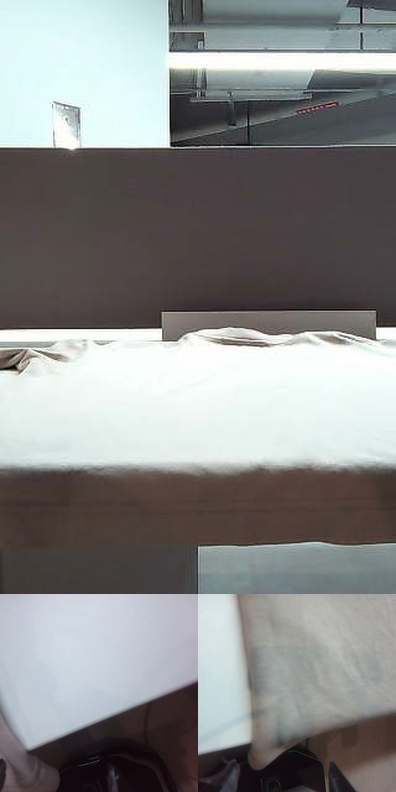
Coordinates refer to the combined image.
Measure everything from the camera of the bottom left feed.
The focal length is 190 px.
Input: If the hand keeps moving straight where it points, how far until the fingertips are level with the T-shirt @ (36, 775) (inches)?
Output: 0.4
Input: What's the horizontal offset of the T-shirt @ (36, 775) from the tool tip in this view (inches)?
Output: left: 0.6
